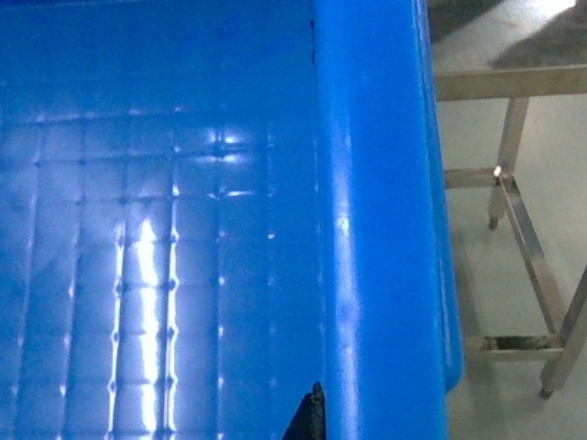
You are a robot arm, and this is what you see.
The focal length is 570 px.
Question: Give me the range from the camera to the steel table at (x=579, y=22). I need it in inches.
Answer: I'd say 31.5 inches.

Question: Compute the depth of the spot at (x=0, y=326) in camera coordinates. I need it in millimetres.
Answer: Its depth is about 245 millimetres.

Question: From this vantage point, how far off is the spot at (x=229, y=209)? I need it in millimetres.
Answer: That's 257 millimetres.

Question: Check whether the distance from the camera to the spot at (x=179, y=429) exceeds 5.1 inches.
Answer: Yes

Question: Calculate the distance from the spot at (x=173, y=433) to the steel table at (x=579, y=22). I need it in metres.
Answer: Close to 0.808 metres.

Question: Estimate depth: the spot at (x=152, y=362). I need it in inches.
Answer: Approximately 9.2 inches.

